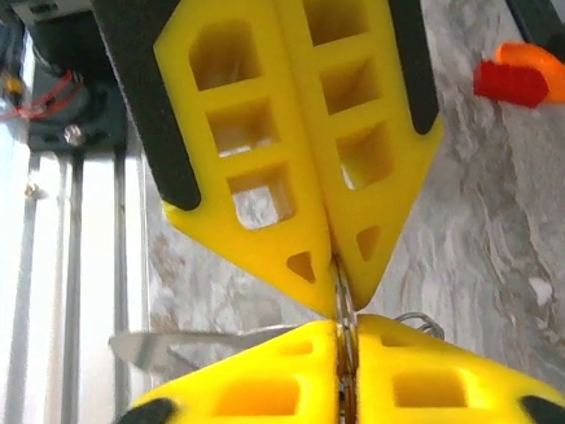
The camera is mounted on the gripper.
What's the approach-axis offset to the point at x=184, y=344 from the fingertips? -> about 6.9 in
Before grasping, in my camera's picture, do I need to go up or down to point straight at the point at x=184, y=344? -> down
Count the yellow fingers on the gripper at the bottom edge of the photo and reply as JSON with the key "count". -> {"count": 2}
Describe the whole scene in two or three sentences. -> Two sets of yellow gripper fingers with rectangular cutouts meet near the middle of the view, with a thin metallic item held between them. Behind them is a grey marbled surface with a blurry silver metal object on it, and a red and orange item sits near the upper right. A silvery metal rail runs along the left side.
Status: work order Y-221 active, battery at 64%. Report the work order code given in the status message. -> Work order Y-221.
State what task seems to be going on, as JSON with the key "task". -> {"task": "passing or jointly holding a thin metallic item between two yellow grippers"}
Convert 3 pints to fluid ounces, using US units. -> Three US pints equal 48 US fluid ounces.
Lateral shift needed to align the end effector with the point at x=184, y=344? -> left 4.1 in
